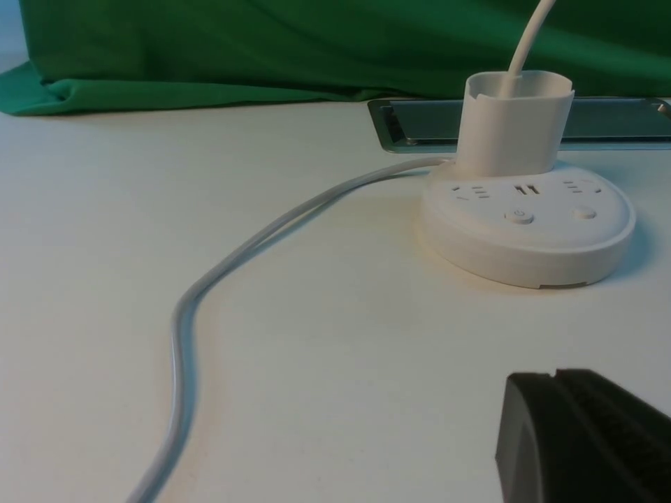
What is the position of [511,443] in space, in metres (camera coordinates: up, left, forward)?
(-0.034, -0.031, 0.111)

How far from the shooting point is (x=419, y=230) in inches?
16.42

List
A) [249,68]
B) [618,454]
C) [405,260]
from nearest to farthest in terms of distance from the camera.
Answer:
[618,454], [405,260], [249,68]

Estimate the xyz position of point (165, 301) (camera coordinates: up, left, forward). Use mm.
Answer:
(-28, 97, 355)

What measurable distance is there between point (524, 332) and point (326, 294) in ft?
0.36

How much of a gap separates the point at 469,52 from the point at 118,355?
0.40 meters

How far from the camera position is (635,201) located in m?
0.45

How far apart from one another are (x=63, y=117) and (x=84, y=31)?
0.07 m

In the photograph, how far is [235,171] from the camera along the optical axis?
470 millimetres

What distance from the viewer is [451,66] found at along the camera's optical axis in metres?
0.56

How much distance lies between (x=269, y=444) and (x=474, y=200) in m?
0.20

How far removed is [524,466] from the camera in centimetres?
10.2

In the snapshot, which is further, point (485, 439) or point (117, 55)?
point (117, 55)

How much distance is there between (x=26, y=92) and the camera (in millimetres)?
560

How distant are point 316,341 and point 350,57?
0.999 ft

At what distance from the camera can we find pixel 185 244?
1.306ft

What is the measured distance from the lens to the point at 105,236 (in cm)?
40.2

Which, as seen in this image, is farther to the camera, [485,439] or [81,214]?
[81,214]

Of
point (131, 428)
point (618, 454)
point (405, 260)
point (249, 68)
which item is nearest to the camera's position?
point (618, 454)

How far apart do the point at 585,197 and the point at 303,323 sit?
0.19 metres

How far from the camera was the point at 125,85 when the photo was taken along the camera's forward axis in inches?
20.85

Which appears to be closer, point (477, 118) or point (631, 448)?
point (631, 448)

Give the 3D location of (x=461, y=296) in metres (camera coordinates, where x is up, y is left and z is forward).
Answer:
(-0.026, -0.073, 0.368)
